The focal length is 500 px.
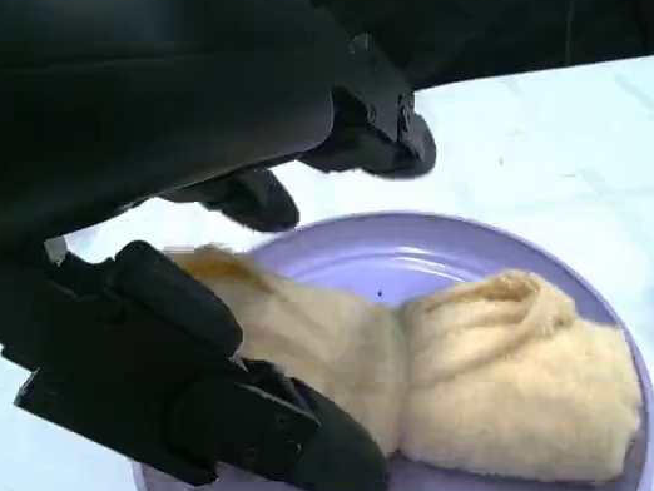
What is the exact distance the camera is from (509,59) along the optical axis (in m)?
0.78

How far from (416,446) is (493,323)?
49 mm

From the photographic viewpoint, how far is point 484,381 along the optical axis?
0.15m

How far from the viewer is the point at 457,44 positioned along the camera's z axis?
2.562 feet

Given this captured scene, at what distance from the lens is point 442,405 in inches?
6.11

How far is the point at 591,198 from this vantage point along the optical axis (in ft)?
0.98

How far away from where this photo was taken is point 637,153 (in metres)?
0.33

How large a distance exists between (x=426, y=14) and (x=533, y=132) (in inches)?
18.67

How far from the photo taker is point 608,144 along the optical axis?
345mm

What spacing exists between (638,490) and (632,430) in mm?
17

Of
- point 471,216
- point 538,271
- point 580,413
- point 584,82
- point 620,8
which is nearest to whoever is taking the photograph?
point 580,413

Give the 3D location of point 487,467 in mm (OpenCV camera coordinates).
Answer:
(52, 72, 155)

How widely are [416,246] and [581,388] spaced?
0.453 ft

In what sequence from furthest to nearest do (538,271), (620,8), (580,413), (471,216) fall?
(620,8), (471,216), (538,271), (580,413)

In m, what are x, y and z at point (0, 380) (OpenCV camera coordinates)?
(-0.170, 0.070, 0.256)

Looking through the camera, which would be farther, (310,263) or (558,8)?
(558,8)

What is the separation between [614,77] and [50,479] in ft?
1.65

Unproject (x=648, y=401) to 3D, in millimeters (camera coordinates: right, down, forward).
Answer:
(109, 53, 160)

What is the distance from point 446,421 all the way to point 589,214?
7.59 inches

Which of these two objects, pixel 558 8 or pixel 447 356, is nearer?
pixel 447 356

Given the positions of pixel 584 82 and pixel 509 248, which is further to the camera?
pixel 584 82

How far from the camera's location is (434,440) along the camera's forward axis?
157 mm

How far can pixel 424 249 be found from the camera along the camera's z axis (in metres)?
0.27
